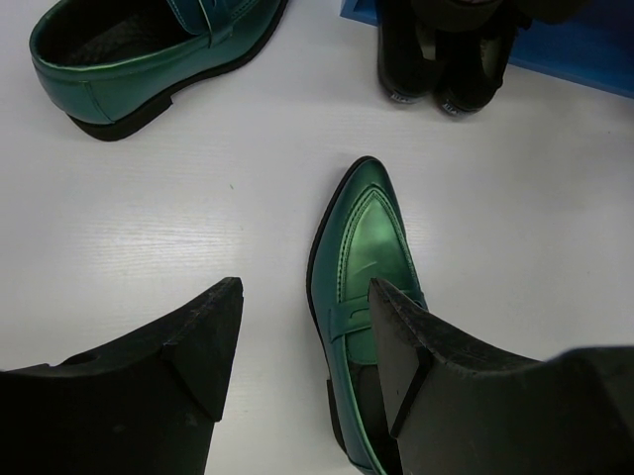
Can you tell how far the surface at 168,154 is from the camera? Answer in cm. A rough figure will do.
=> ~39 cm.
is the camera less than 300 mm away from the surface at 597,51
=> No.
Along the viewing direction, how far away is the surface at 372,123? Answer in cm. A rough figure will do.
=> ~43 cm.
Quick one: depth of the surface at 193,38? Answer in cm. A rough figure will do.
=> ~33 cm.
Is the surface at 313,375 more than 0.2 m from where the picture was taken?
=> Yes.
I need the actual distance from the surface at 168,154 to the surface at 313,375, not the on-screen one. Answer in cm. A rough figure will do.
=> ~27 cm.
